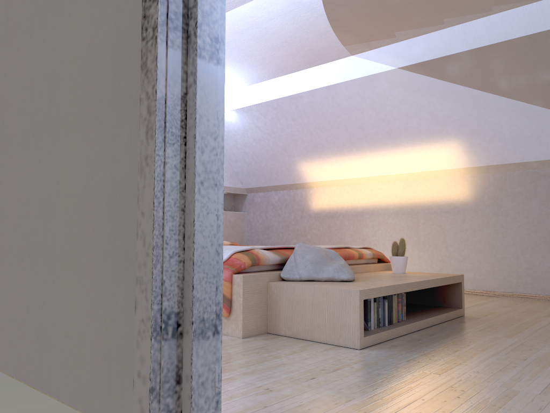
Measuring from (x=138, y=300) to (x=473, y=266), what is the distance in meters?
4.49

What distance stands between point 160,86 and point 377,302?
6.71ft

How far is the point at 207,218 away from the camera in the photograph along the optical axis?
115 cm

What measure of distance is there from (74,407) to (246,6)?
3.12m

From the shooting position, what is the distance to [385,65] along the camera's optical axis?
4.62 m

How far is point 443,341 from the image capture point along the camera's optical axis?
8.77 ft

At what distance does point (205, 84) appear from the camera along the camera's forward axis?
1.16 meters

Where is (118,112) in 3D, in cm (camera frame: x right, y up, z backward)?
(-51, 30, -154)

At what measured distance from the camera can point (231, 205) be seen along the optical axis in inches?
286

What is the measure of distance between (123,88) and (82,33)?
390 mm

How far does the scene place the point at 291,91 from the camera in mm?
5411

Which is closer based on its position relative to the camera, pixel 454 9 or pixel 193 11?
pixel 193 11

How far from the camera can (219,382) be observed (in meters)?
1.18

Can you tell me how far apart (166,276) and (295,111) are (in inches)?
184

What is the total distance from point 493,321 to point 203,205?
2858 mm

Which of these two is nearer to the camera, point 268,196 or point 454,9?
point 454,9

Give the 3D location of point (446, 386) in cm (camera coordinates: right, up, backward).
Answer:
(67, -70, -185)

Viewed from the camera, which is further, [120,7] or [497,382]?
[497,382]

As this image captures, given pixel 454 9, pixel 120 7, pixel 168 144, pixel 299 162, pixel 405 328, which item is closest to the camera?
pixel 168 144

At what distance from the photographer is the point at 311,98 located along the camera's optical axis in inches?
210

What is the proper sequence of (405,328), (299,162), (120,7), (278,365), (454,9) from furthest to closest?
(299,162) > (454,9) > (405,328) > (278,365) > (120,7)

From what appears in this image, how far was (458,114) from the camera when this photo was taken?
15.0 ft

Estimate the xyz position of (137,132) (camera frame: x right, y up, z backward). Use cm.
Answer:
(-42, 23, -146)
